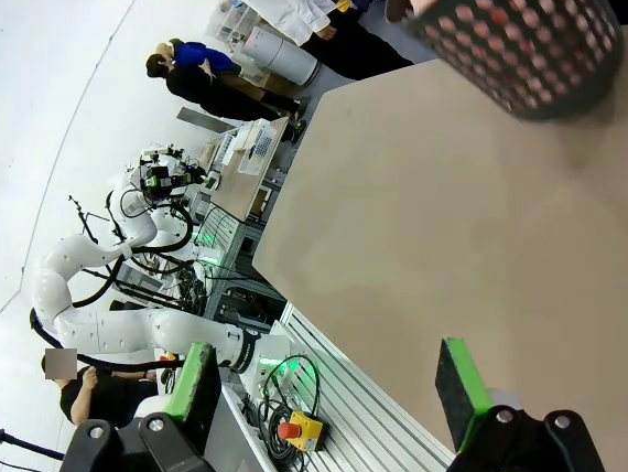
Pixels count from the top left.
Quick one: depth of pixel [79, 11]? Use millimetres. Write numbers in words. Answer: Two thousand six hundred seventy millimetres.
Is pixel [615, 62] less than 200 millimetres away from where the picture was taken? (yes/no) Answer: No.
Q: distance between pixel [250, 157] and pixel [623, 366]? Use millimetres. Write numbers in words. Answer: Two thousand one hundred eighty millimetres.
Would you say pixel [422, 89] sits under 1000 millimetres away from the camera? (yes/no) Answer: Yes.
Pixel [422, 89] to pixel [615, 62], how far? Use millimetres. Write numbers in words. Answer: Four hundred thirty-four millimetres.
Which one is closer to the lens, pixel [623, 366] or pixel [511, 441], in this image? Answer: Pixel [511, 441].
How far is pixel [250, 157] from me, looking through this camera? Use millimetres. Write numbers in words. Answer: Two thousand two hundred seventy-five millimetres.
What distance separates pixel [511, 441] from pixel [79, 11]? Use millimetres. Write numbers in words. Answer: Three thousand nine hundred two millimetres.
